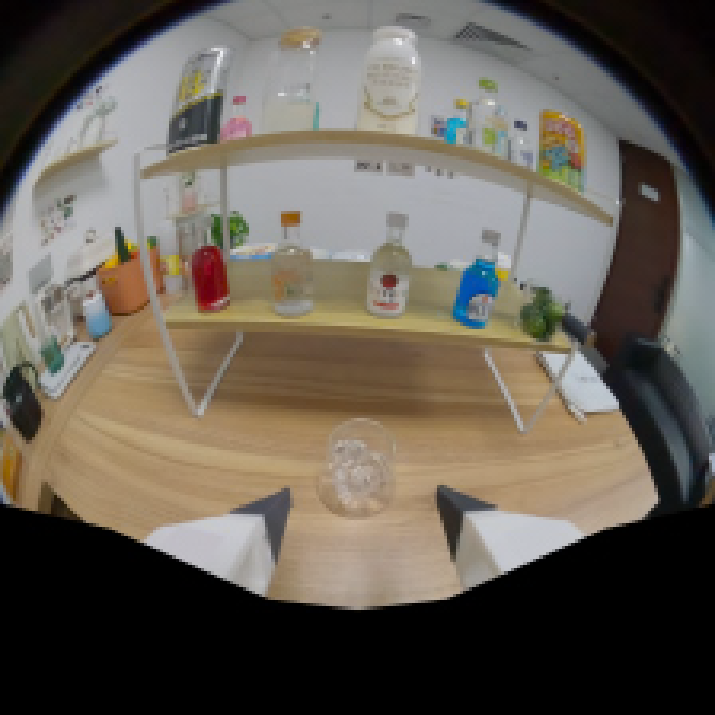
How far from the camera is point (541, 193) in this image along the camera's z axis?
0.709 ft

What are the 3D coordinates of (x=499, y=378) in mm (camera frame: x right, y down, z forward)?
(252, 33, 450)

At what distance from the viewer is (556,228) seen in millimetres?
1712

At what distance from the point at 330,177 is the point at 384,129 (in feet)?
6.064

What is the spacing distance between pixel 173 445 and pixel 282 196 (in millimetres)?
1935

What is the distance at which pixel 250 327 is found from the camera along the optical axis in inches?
9.91

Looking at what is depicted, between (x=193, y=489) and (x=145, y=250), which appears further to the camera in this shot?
(x=193, y=489)

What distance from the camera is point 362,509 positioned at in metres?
0.250

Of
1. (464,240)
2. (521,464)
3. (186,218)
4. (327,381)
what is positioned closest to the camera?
(521,464)

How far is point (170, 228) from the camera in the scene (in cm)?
55.9

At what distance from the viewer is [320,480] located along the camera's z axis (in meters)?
0.274

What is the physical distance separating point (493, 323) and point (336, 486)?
0.233 metres

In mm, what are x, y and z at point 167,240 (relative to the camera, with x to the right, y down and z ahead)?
(-516, -322, 573)

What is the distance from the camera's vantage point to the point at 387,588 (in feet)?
0.637

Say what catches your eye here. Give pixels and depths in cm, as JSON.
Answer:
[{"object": "wooden tabletop", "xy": [193, 438], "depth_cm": 31.3}]

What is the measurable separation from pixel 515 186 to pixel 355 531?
1.474 feet

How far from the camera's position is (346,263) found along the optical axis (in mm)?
399

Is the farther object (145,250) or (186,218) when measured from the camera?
(186,218)
